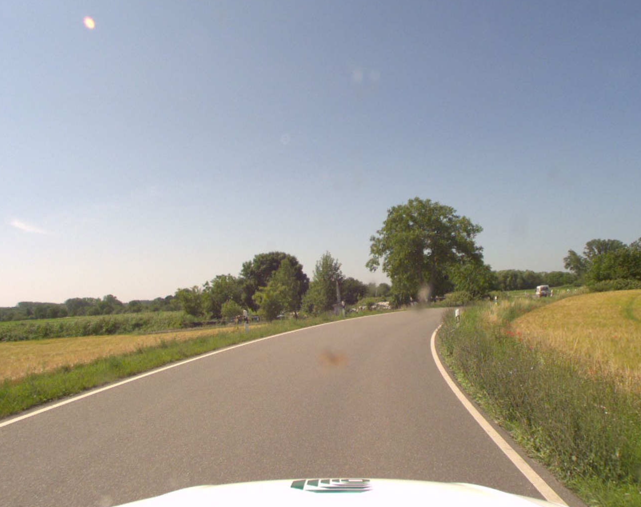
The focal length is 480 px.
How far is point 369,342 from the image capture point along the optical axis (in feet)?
50.4

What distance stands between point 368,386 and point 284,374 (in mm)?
1995

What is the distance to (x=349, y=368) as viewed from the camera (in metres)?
10.1

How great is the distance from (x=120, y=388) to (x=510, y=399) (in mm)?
6060

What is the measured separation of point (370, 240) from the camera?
5484 centimetres

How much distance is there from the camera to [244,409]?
250 inches

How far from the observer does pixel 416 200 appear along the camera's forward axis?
50576 mm

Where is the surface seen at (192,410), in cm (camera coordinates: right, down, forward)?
(-173, 209, 639)

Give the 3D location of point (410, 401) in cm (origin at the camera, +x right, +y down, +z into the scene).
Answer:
(130, 210, 682)

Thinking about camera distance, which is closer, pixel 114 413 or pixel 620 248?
pixel 114 413

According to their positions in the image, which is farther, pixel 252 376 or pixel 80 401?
pixel 252 376

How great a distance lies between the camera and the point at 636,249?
7361 cm

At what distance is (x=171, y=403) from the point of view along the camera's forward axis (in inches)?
268

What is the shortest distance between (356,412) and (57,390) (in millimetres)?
4651

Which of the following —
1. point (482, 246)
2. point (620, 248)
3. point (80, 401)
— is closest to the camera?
point (80, 401)

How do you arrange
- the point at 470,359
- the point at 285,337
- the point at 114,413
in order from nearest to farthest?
the point at 114,413 < the point at 470,359 < the point at 285,337

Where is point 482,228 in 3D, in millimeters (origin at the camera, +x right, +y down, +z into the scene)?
(16871, -2441, 50573)

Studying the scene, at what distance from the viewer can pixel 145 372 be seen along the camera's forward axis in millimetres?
9666

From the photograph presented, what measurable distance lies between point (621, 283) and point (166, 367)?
73.1 metres

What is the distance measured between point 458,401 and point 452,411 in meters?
0.59

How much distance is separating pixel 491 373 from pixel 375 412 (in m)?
1.66

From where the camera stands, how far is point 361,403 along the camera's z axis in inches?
264

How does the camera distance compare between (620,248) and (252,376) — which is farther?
(620,248)
